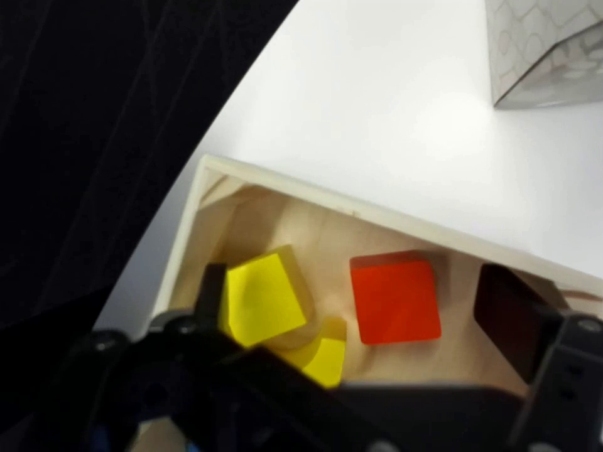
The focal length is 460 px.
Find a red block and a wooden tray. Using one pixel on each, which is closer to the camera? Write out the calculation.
Red block: at (398, 301), depth ~ 16.6 cm
Wooden tray: at (399, 223), depth ~ 13.8 cm
Compare the depths: 13.8 < 16.6
Closer: wooden tray
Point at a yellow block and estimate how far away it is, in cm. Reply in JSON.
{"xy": [261, 301], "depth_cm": 17.3}
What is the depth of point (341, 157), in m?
0.195
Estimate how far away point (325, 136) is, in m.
0.196
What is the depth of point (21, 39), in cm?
107.9
